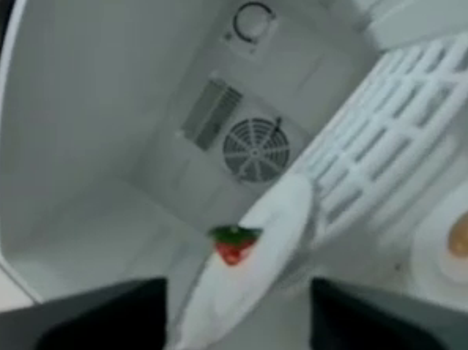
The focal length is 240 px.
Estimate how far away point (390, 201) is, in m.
0.273
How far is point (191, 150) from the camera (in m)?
0.309
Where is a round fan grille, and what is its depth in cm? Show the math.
Pixel: (254, 147)
Endpoints: (222, 150), (290, 150)
Span in the image = 290 - 222 = 68 px
Physical span: about 8.2 cm
Depth = focal length * physical span / span in the image = 240 * 8.2 / 68 = 28.9 cm
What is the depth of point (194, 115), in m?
0.293
